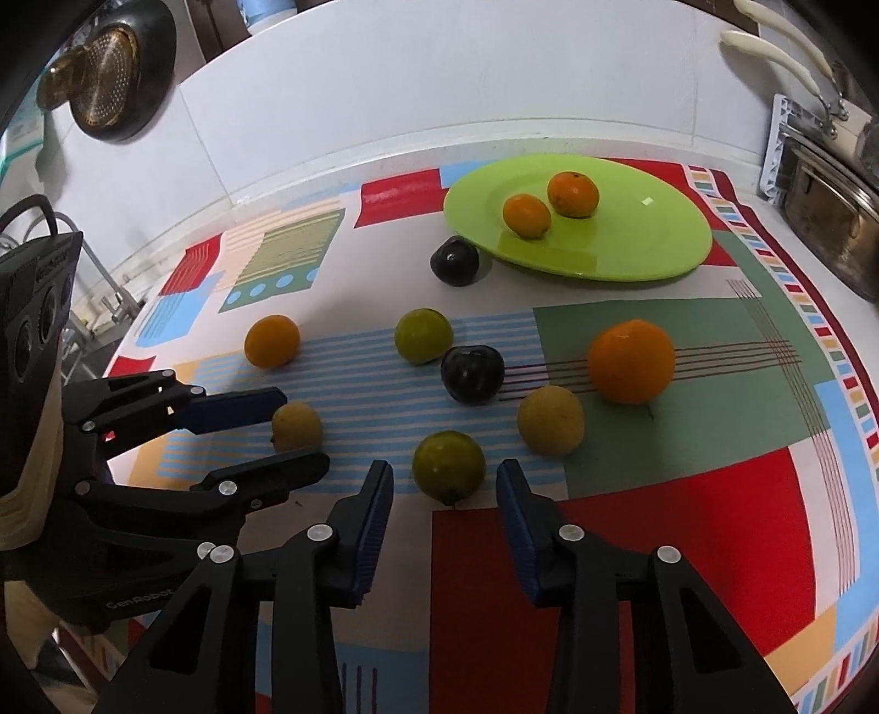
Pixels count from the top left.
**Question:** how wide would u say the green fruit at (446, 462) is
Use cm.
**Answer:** 2.7 centimeters

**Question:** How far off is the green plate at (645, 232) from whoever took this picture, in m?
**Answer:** 0.206 meters

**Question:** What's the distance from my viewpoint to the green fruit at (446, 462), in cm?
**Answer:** 11.7 centimeters

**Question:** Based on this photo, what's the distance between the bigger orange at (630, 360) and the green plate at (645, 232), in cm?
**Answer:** 15.7 centimeters

